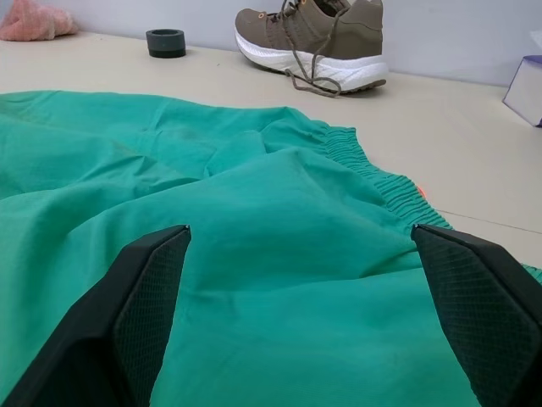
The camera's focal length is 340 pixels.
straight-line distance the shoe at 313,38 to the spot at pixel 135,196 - 35 cm.
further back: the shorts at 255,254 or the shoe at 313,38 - The shoe.
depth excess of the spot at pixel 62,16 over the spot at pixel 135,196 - 44 cm.
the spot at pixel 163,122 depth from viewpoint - 33 cm.
